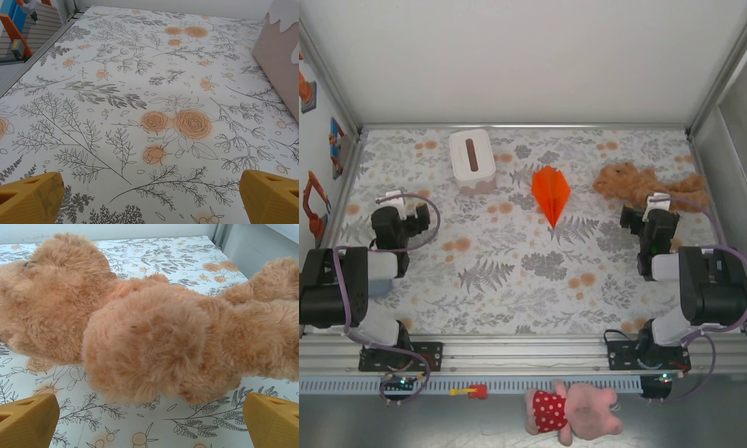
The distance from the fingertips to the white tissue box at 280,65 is 21.6 cm.
